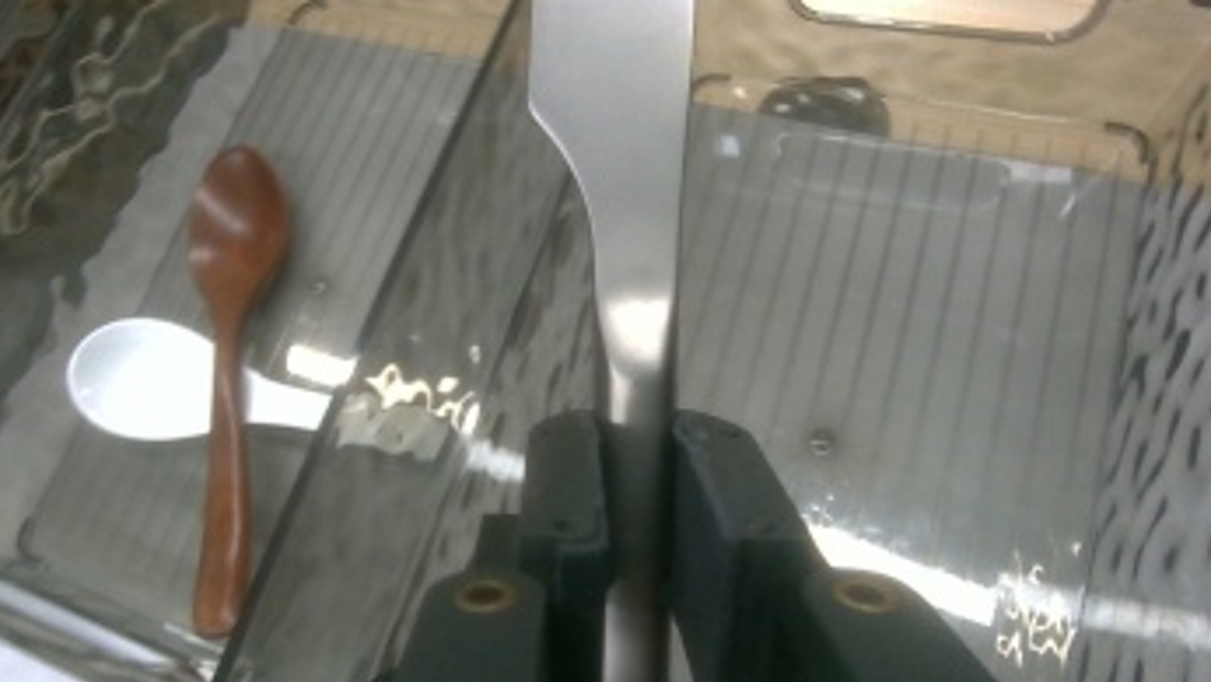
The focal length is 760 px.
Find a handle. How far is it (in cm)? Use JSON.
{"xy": [225, 571], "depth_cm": 22.9}
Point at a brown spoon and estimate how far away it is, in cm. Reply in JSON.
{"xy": [239, 215], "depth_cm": 27.4}
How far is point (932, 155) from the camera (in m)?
0.250
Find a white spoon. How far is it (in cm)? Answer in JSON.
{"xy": [141, 358], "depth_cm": 26.5}
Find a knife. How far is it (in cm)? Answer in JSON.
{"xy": [610, 43], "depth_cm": 9.6}
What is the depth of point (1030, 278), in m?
0.231
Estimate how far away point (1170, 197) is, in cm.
21.4
